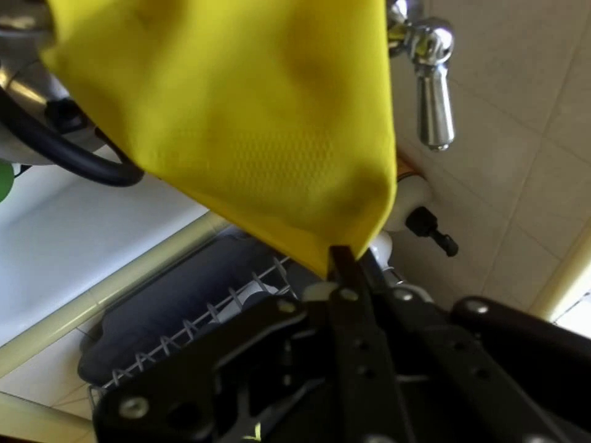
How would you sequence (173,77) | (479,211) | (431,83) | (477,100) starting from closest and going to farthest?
1. (173,77)
2. (431,83)
3. (477,100)
4. (479,211)

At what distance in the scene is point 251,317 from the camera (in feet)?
0.37

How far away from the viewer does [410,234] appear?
0.58 metres

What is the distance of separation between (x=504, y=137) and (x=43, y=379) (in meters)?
0.55

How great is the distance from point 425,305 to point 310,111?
0.07 metres

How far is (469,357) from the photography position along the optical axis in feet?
0.31

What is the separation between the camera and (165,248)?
0.51 metres

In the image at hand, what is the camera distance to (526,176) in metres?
0.35

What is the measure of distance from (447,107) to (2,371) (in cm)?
51.0

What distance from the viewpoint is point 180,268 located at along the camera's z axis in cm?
50.2

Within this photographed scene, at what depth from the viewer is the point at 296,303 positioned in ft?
0.40

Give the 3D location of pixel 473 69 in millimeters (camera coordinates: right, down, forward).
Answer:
(125, -107, 327)

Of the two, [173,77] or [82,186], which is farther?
[82,186]

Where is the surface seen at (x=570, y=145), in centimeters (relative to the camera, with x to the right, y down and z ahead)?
(17.3, -4.8, 29.6)

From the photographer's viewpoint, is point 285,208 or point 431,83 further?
point 431,83

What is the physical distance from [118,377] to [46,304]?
111 mm

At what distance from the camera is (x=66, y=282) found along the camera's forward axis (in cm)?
48.1
